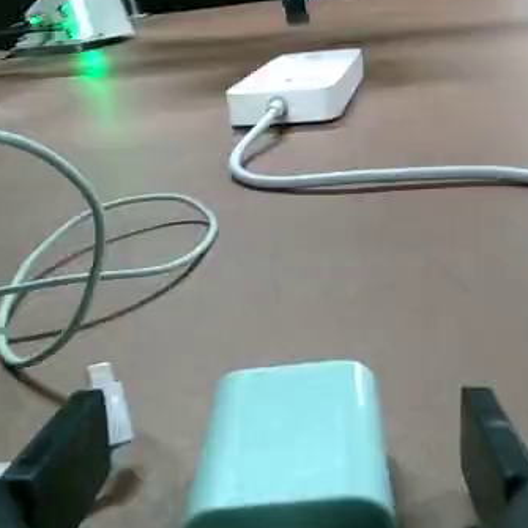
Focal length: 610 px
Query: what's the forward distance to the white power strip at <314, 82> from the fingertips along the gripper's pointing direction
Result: 32.1 cm
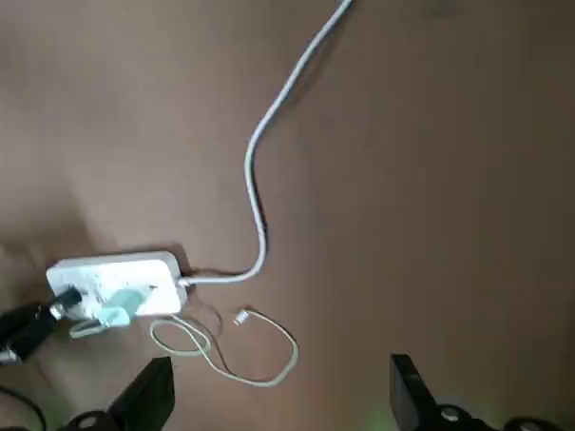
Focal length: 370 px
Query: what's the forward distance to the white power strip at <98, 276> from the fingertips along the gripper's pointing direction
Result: 34.8 cm
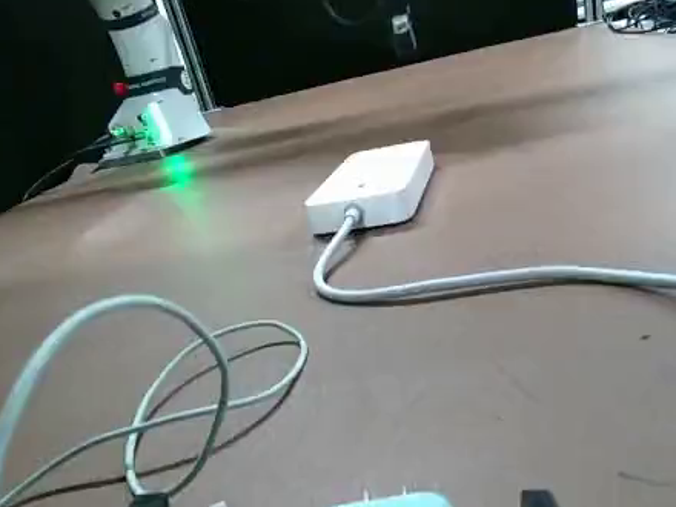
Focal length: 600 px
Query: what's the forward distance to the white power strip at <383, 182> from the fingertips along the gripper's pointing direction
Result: 34.7 cm
